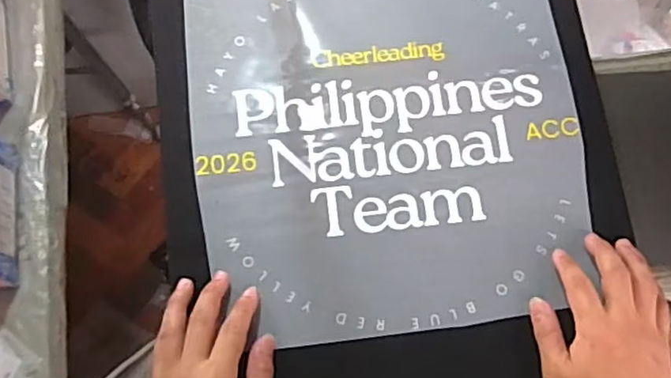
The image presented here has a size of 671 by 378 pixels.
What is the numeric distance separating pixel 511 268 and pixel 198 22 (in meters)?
0.379

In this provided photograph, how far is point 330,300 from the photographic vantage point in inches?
21.35

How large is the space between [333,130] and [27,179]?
15.12 inches

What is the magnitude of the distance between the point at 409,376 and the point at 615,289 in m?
0.200

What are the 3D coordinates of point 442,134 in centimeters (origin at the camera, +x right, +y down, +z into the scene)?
(10.3, -4.9, 58.3)

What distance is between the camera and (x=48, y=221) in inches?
29.11

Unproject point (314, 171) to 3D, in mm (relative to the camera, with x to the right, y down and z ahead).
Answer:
(-17, -15, 579)

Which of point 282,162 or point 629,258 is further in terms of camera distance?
point 282,162

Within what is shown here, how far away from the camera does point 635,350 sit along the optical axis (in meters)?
0.462

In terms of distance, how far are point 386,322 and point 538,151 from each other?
8.37 inches

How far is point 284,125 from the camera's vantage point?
1.955ft

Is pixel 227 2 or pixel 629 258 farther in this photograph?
pixel 227 2

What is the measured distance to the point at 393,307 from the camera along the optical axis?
53.7 centimetres

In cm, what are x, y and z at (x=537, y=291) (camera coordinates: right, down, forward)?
(17.9, 9.0, 53.1)

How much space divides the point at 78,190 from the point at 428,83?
1.179 m

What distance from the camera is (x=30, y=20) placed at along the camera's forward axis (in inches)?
32.03

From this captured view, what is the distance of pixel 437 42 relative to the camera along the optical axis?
61.4 centimetres

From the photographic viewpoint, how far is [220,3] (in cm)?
63.6

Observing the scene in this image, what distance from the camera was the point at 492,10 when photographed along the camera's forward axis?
0.619 metres
